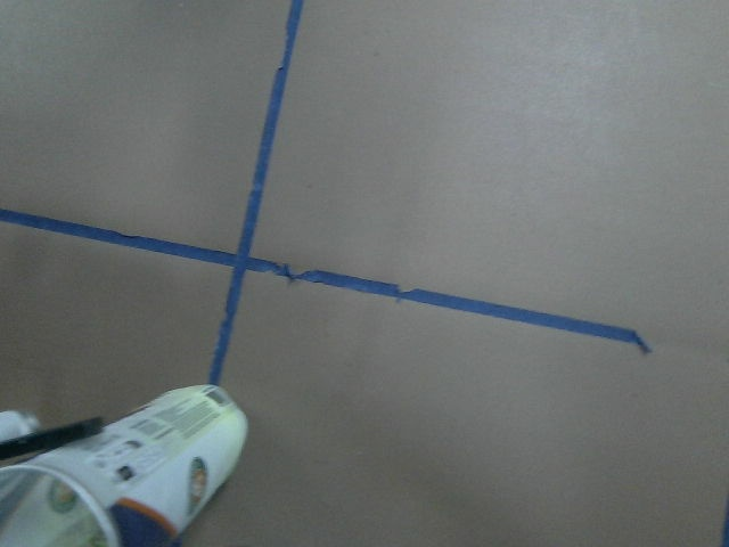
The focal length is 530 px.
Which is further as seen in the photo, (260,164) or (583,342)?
(260,164)

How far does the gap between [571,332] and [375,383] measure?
15.3cm

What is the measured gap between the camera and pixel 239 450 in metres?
0.383

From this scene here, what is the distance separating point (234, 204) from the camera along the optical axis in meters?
0.424

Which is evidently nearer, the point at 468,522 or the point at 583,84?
the point at 468,522

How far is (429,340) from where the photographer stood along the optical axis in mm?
403

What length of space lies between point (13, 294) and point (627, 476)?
49.7cm

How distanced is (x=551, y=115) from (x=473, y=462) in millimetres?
274

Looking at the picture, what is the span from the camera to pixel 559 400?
1.288ft

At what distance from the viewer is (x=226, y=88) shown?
43.5 cm

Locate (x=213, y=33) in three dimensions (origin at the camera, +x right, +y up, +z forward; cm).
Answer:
(-12.7, 19.9, 44.0)

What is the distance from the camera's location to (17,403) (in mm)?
417

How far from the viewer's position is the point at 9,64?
44.9 cm

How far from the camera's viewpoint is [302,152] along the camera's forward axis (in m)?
0.425

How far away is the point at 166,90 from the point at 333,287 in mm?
216

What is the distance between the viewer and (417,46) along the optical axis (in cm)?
42.8

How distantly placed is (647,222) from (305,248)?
26.4cm

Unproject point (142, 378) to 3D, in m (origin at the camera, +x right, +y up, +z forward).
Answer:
(-0.175, -0.084, 0.413)

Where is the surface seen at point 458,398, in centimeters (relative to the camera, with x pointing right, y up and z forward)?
(7.0, -9.5, 39.8)

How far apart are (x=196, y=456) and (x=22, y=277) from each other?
0.240m
